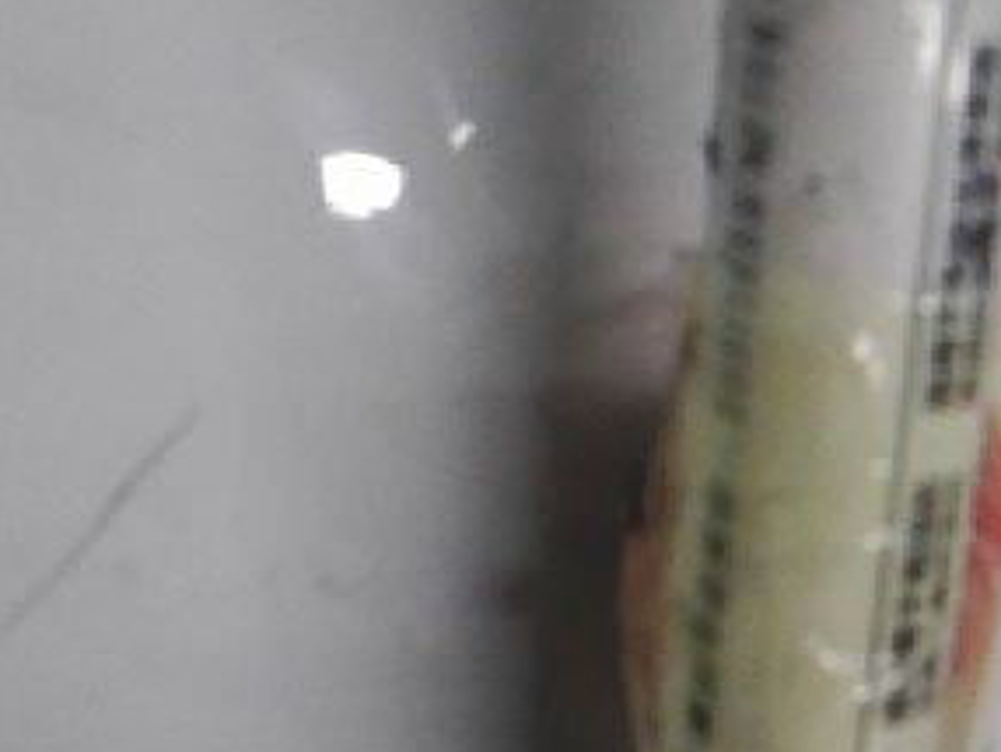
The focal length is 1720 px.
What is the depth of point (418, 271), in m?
0.095
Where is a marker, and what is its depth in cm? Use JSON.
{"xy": [841, 515], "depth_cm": 7.7}
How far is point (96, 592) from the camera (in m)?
0.093
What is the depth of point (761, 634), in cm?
7.9
